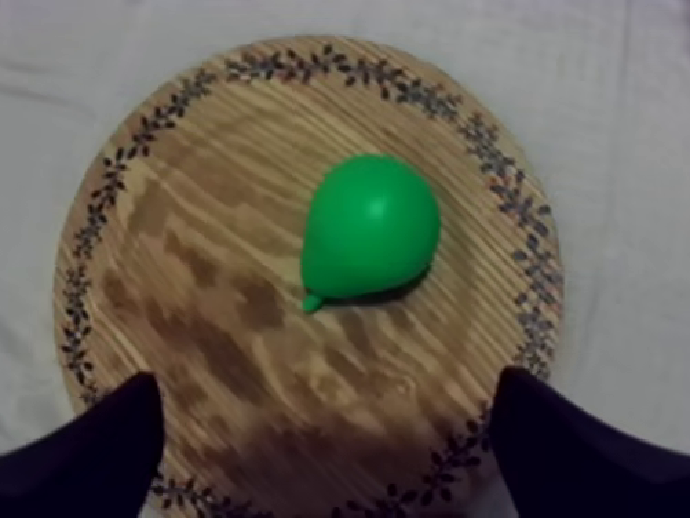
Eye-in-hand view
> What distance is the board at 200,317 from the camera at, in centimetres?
Somewhere near 32.6 centimetres.
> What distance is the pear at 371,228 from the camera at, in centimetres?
Somewhere near 25.7 centimetres.
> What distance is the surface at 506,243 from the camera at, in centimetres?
Somewhere near 29.2 centimetres.
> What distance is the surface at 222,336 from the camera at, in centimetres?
Somewhere near 32.2 centimetres.
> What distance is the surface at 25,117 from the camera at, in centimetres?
Somewhere near 39.1 centimetres.
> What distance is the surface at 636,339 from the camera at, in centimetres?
Somewhere near 27.6 centimetres.
